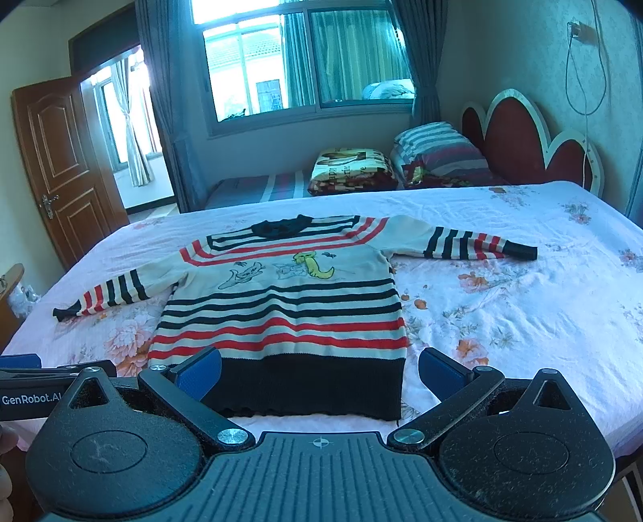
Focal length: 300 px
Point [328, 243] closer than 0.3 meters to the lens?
No
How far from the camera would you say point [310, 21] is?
1.59 meters
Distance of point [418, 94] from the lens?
1.84 meters
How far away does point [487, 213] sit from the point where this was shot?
0.72 meters
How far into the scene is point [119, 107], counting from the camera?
2.88 meters
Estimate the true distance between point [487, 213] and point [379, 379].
0.61 meters
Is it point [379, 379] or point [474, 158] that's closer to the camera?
Point [379, 379]
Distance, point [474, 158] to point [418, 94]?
0.77 meters
